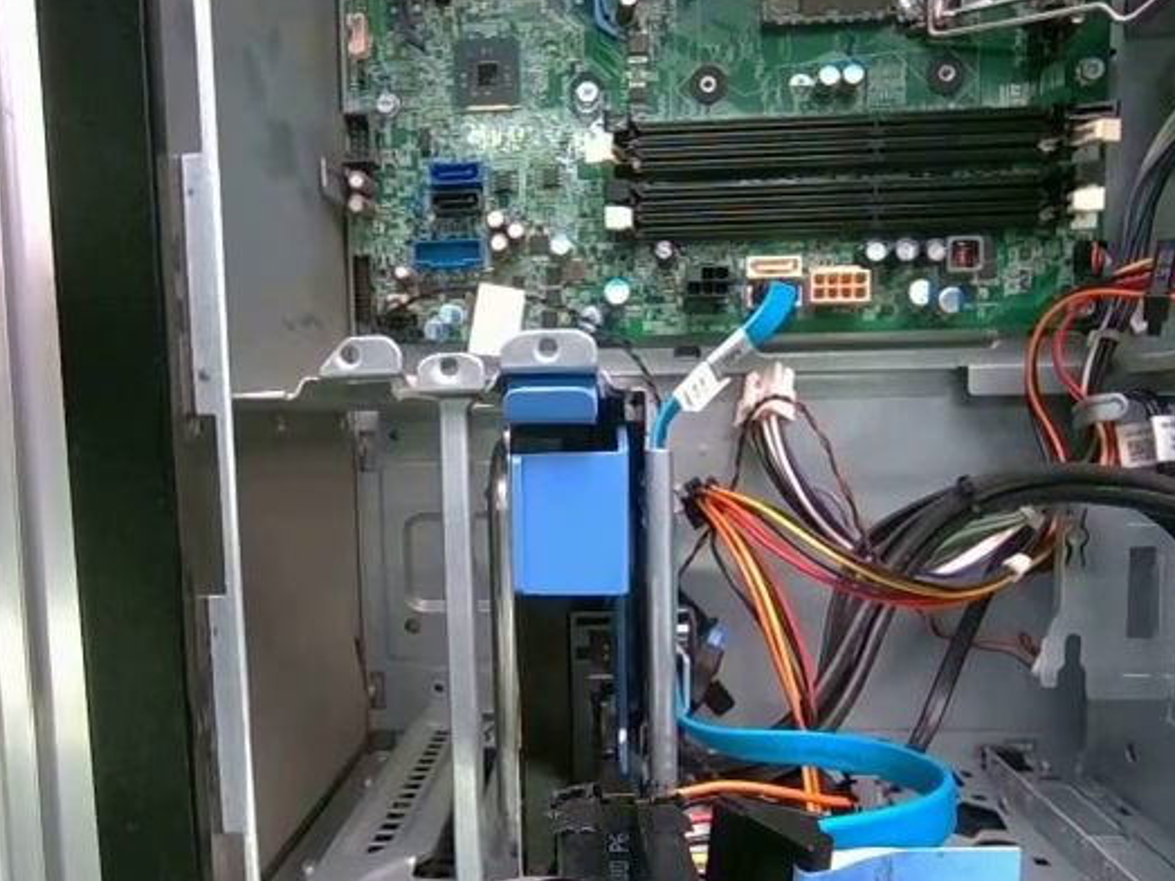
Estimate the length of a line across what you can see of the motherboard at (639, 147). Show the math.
Actual size ~ 24.0 cm
Opposite edges: (347, 147), (1101, 147)
Size in the image = 1101 - 347 = 754 px
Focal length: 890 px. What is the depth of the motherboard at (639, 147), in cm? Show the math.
Depth = focal length * actual size / size in the image = 890 * 24.0 / 754 = 28.3 cm
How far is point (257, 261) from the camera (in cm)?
23.3
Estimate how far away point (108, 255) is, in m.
0.149
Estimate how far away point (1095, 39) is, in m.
0.275
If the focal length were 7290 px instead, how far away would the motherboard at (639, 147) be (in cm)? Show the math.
Depth = focal length * actual size / size in the image = 7290 * 24.0 / 754 = 232.0 cm
